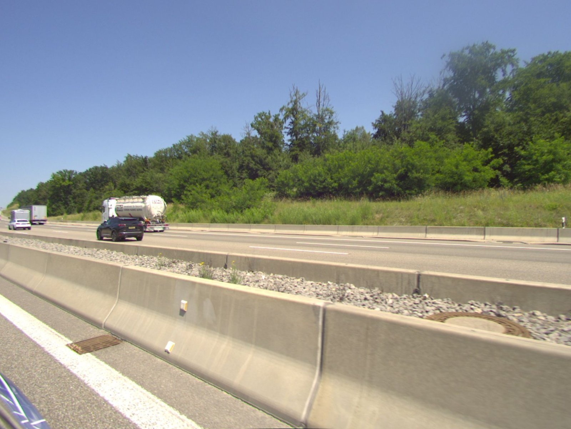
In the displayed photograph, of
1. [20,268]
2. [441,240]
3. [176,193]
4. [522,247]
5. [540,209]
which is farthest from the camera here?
[176,193]

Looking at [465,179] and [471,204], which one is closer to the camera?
[471,204]

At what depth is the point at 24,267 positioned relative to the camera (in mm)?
8289

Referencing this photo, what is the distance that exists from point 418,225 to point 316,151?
48.8 meters

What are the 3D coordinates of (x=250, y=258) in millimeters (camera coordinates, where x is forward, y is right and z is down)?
(13150, -1277, 1565)

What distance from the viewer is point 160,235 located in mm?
21839

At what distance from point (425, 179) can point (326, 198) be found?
12.2 m

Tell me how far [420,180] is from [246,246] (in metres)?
25.7

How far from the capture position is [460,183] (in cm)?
3496

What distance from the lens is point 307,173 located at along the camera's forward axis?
4604 cm

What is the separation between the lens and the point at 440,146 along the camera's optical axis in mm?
39572

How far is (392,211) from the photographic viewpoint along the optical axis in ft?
101

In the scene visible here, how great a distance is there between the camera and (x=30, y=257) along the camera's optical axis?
809 centimetres

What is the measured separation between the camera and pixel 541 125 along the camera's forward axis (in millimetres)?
35618

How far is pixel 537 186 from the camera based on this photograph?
1242 inches

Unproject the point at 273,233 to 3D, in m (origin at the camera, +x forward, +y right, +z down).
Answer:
(32.87, -1.10, 1.68)

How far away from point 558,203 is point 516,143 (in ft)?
51.3

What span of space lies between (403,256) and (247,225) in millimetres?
28643

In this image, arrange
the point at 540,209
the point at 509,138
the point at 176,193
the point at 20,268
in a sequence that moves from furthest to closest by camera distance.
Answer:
the point at 176,193, the point at 509,138, the point at 540,209, the point at 20,268

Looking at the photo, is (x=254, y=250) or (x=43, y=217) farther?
(x=43, y=217)

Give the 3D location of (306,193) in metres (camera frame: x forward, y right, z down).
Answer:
(46.61, 2.69, -2.62)

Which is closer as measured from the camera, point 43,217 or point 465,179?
point 465,179

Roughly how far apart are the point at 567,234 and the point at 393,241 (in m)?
8.85
